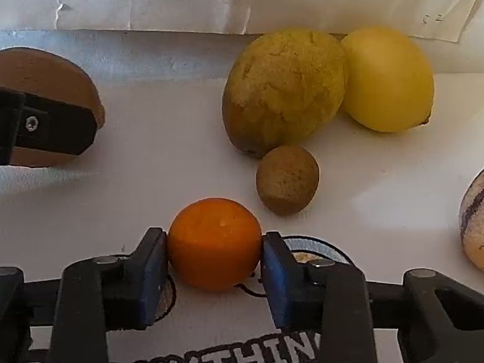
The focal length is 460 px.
1. If a second camera were placed far out along the first camera's view direction, facing back at it, which object would it see as closer, the lemon or the small orange seen at x=215, y=242?
the lemon
2. In a horizontally mirrored copy of this shot, the brownish-green round fruit seen at x=283, y=91 sits on which side of the lemon, left or right?
right
3. Drawing a vertical divider line midway between the lemon and the small orange seen at x=215, y=242, which side of it is the small orange seen at x=215, y=242 on, right or left?
left
4. Would a stick that only spans the distance from the camera to the small orange seen at x=215, y=242 be long enough to touch the lemon from the camera?
no
